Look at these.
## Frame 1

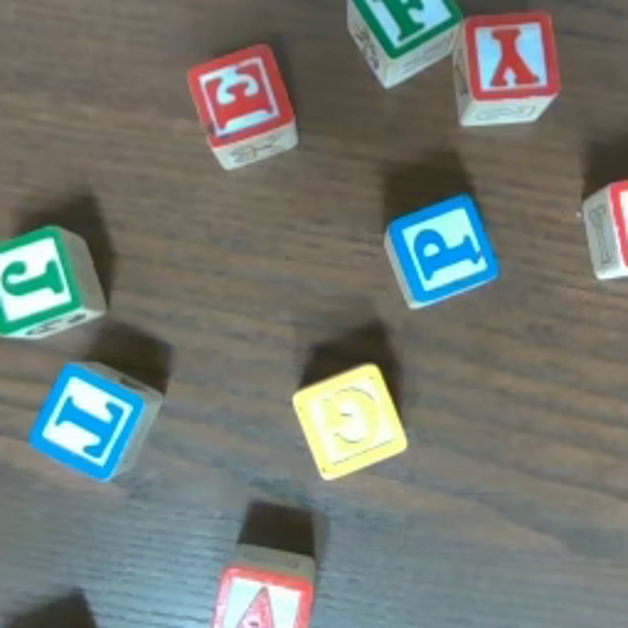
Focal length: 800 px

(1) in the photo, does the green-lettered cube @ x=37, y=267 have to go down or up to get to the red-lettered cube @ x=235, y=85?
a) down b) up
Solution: b)
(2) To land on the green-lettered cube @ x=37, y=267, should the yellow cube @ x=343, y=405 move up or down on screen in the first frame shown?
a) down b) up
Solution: b)
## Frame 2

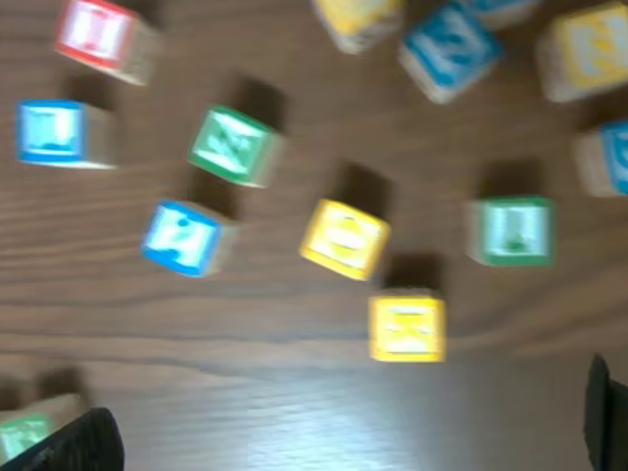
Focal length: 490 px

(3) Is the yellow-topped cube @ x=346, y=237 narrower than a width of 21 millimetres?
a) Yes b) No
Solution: b)
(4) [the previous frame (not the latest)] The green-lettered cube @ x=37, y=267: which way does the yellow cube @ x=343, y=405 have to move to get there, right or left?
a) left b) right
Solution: a)
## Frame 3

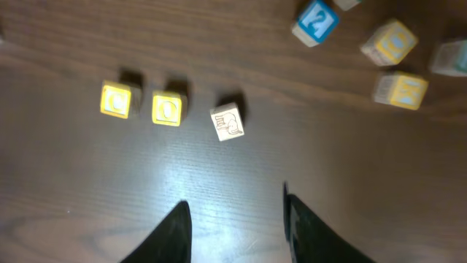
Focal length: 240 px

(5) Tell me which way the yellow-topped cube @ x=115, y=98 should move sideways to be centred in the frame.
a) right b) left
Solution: a)
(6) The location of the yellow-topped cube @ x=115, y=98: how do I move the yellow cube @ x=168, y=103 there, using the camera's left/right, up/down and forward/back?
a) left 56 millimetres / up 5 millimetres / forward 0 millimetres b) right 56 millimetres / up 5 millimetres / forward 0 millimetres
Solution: a)
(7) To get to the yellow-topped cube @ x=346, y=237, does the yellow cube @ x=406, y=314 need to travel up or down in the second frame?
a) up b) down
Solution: a)
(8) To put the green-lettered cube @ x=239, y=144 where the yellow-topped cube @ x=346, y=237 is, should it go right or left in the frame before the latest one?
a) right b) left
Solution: a)
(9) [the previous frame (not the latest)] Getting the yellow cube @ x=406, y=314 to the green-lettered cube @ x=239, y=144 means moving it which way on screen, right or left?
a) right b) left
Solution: b)
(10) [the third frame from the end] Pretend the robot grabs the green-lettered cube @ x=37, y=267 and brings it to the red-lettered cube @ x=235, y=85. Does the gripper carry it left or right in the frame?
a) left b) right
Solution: b)
